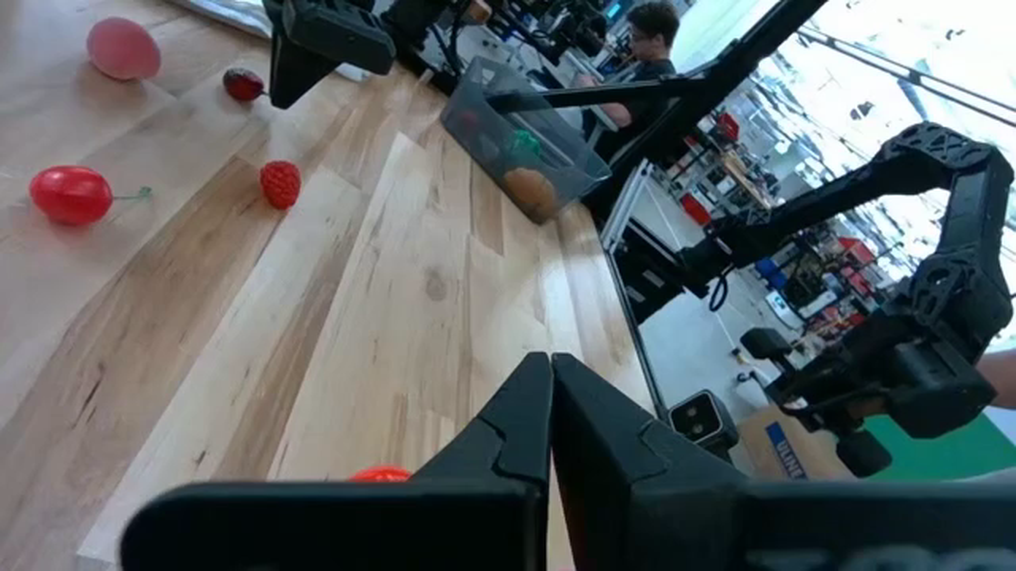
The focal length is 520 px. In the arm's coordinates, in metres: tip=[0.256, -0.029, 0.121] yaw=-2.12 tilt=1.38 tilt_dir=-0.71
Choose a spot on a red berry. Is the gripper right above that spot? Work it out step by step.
Red berry: at (280, 173)
Going straight down, the gripper lands: below the picture
Gap right in the picture ≈ -0.090 m
Gap up in the picture ≈ 0.210 m
Picture right, in the arm's axes = (cos(yaw), sin(yaw)) = (cos(-2.12), sin(-2.12)) = (-0.522, -0.853)
Picture up, in the arm's axes = (-sin(yaw), cos(yaw)) = (0.853, -0.522)
Move = gap right · picture right + gap up · picture up = -0.090 · (-0.522, -0.853) + 0.210 · (0.853, -0.522) = (0.226, -0.033) m
Goal = tip + move = (0.256, -0.029) + (0.226, -0.033) = (0.482, -0.062) m
Distance to move = √(0.226² + (-0.033)²) = 0.228 m
Lined up (within 0.02 m)? 0.228 ≥ 0.02, so no
